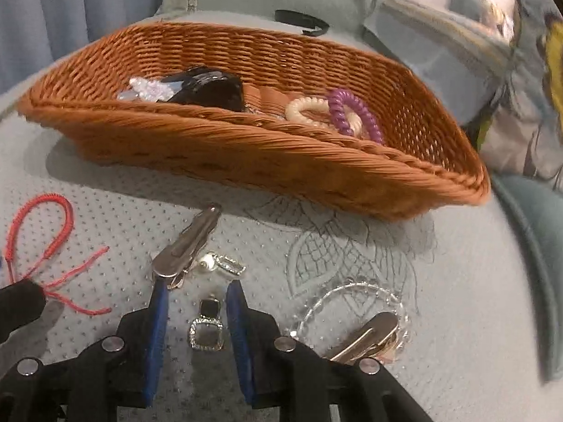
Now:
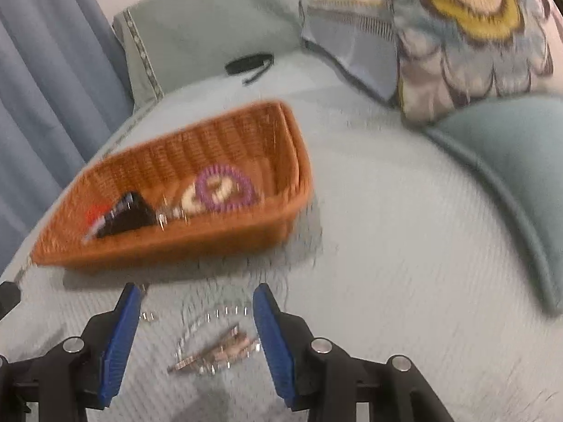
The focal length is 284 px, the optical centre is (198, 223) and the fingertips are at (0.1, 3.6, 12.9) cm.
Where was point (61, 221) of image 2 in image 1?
[81, 68]
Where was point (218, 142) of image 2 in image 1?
[325, 71]
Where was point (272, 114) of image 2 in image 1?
[393, 75]
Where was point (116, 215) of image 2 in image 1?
[206, 81]
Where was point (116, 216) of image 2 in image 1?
[205, 83]
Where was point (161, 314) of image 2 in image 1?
[247, 267]
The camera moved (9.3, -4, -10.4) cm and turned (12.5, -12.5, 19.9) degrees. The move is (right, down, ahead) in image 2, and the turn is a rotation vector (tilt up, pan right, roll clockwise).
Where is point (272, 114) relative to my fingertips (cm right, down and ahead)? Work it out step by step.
In image 1: (393, 75)
Lens distortion: too large to triangulate
Depth by eye ≈ 28.8 cm
Right of the camera ≈ 8.1 cm
Down from the camera ≈ -12.0 cm
From the fingertips = (right, down, depth) − fingertips = (8.1, -12.0, 28.8) − (0.1, 3.6, 12.9) = (8.0, -15.6, 15.9) cm
Between the fingers? no
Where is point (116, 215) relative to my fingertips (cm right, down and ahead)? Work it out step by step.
In image 1: (206, 81)
Lens distortion: significant, but it mostly cancels in the depth
Corrected for the turn = (206, 81) rotated by (-12.5, 12.5, -19.9) degrees = (229, 145)
Parallax in x = 229 − 116 = 113 px
Pixels from centre = 229 − 198 = 31 px
Depth = (focal length × move right − pixels from centre × move ahead) ÷ parallax = (284 × 9.3 − 31 × (-10.4)) ÷ 113 = (2641.2 − (-322.4)) ÷ 113 = 2963.6 ÷ 113 = 26.2 cm
Right of the camera ≈ -7.8 cm
Down from the camera ≈ -0.8 cm
From the fingertips = (right, down, depth) − fingertips = (-7.8, -0.8, 26.2) − (0.1, 3.6, 12.9) = (-7.9, -4.4, 13.3) cm
Between the fingers? no
